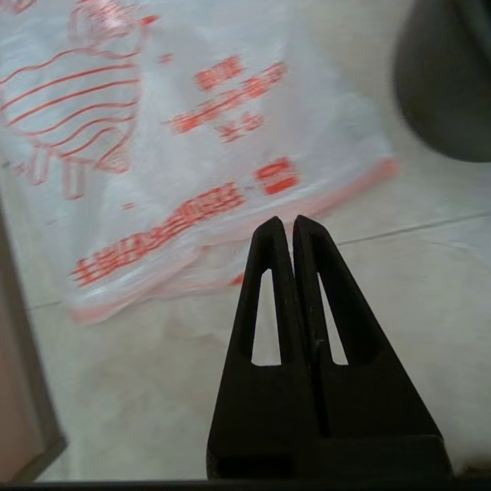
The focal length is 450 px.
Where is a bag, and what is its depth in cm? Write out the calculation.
Position in the image: (184, 127)
Edge pixels: (12, 165), (340, 76)
Size in pixels = √((340 - 12)² + (165 - 76)²) = 340 px
Physical size ≈ 33.7 cm
Distance from the camera = focal length · physical size / size in pixels = 450 · 33.7 / 340 = 44.6 cm
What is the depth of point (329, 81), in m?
0.44
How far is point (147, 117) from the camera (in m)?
0.48
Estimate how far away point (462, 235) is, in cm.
49.5
